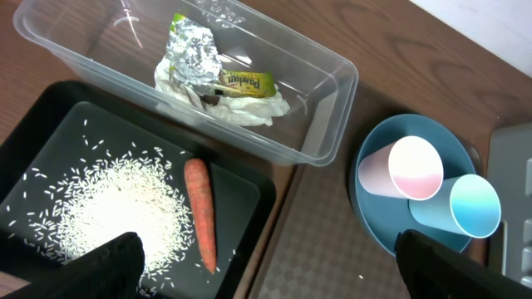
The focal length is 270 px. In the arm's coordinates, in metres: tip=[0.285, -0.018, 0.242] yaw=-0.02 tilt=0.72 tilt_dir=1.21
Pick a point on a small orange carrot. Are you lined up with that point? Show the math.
Small orange carrot: pixel (196, 174)
Spot straight below the gripper: (211, 220)
Gap right in the picture ~ -0.020 m
Gap up in the picture ~ 0.051 m
Picture right, in the arm's axes = (cos(yaw), sin(yaw)) = (cos(-0.02), sin(-0.02)) = (1.000, -0.020)
Picture up, in the arm's axes = (-sin(yaw), cos(yaw)) = (0.020, 1.000)
Move = gap right * picture right + gap up * picture up = -0.020 * (1.000, -0.020) + 0.051 * (0.020, 1.000) = (-0.019, 0.051) m
New position = tip + move = (0.285, -0.018) + (-0.019, 0.051) = (0.266, 0.033) m
Length of the move = sqrt((-0.019)**2 + 0.051**2) = 0.054 m
Lined up (within 0.02 m)? 0.054 >= 0.02, so no
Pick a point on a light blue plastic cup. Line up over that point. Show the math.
Light blue plastic cup: pixel (477, 210)
Spot straight below the gripper: (211, 220)
Gap right in the picture ~ 0.332 m
Gap up in the picture ~ 0.013 m
Picture right, in the arm's axes = (cos(yaw), sin(yaw)) = (cos(-0.02), sin(-0.02)) = (1.000, -0.020)
Picture up, in the arm's axes = (-sin(yaw), cos(yaw)) = (0.020, 1.000)
Move = gap right * picture right + gap up * picture up = 0.332 * (1.000, -0.020) + 0.013 * (0.020, 1.000) = (0.332, 0.006) m
New position = tip + move = (0.285, -0.018) + (0.332, 0.006) = (0.617, -0.012) m
Length of the move = sqrt(0.332**2 + 0.006**2) = 0.332 m
Lined up before moving (within 0.02 m)? 0.332 >= 0.02, so no
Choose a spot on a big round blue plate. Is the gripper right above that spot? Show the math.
Big round blue plate: pixel (386, 219)
Spot straight below the gripper: (211, 220)
Gap right in the picture ~ 0.248 m
Gap up in the picture ~ -0.001 m
Picture right, in the arm's axes = (cos(yaw), sin(yaw)) = (cos(-0.02), sin(-0.02)) = (1.000, -0.020)
Picture up, in the arm's axes = (-sin(yaw), cos(yaw)) = (0.020, 1.000)
Move = gap right * picture right + gap up * picture up = 0.248 * (1.000, -0.020) + (-0.001) * (0.020, 1.000) = (0.248, -0.006) m
New position = tip + move = (0.285, -0.018) + (0.248, -0.006) = (0.533, -0.024) m
Length of the move = sqrt(0.248**2 + (-0.006)**2) = 0.248 m
Lined up (within 0.02 m)? 0.248 >= 0.02, so no
